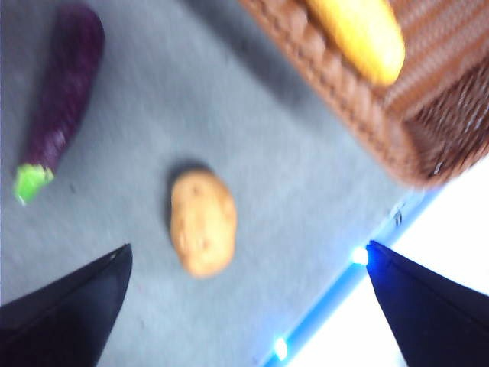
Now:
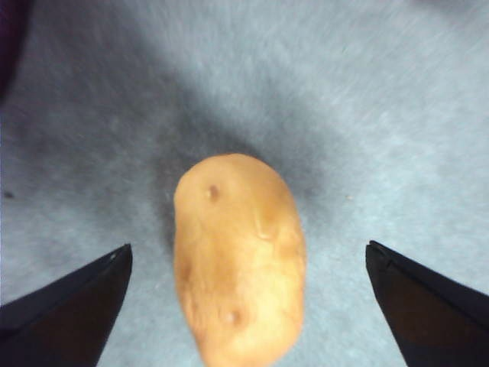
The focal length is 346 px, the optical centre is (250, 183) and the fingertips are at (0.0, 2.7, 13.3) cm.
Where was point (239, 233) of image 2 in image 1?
[207, 208]
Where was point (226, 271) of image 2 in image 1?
[201, 224]
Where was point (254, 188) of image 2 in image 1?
[214, 189]
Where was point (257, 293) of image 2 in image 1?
[214, 234]
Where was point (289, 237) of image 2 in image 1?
[229, 210]
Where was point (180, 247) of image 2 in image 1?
[177, 216]
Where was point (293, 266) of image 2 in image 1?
[231, 223]
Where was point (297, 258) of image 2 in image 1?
[232, 220]
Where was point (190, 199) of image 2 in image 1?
[183, 194]
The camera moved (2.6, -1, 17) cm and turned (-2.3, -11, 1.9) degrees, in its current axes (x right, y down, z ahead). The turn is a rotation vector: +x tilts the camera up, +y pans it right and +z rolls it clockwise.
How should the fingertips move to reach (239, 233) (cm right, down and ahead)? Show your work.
Same point in image 1: (207, 208)
Lens distortion: small
Corrected for the turn = (207, 208) rotated by (2.3, 11, -1.9) degrees = (274, 194)
Shift in y = 194 - 233 = -39 px
Pixels from centre = 194 - 183 = 11 px
Depth = (focal length * move down - pixels from centre * move ahead) / shift = (346 * (-1) - 11 * 17) / (-39) = (-346 - 187) / (-39) = -533 / (-39) = 13.7 cm
Right of the camera = (x - centre x) * depth / focal length = (239 - 250) * 13.7 / 346 = -0.4 cm
Down from the camera = (y - centre y) * depth / focal length = (233 - 183) * 13.7 / 346 = 2.0 cm
From the fingertips = (right, down, depth) - fingertips = (-0.4, 2.0, 13.7) - (0.0, 2.7, 13.3) = (-0.4, -0.7, 0.4) cm
Would the fingertips close on that exact spot? maybe
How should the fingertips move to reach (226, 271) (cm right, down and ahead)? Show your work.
Same point in image 1: (201, 224)
Lens distortion: small
Corrected for the turn = (201, 224) rotated by (2.3, 11, -1.9) degrees = (269, 210)
Shift in y = 210 - 271 = -61 px
Pixels from centre = 210 - 183 = 27 px
Depth = (focal length * move down - pixels from centre * move ahead) / shift = (346 * (-1) - 27 * 17) / (-61) = (-346 - 459) / (-61) = -805 / (-61) = 13.2 cm
Right of the camera = (x - centre x) * depth / focal length = (226 - 250) * 13.2 / 346 = -0.9 cm
Down from the camera = (y - centre y) * depth / focal length = (271 - 183) * 13.2 / 346 = 3.4 cm
From the fingertips = (right, down, depth) - fingertips = (-0.9, 3.4, 13.2) - (0.0, 2.7, 13.3) = (-0.9, 0.7, -0.1) cm
Would the fingertips close on that exact spot? yes
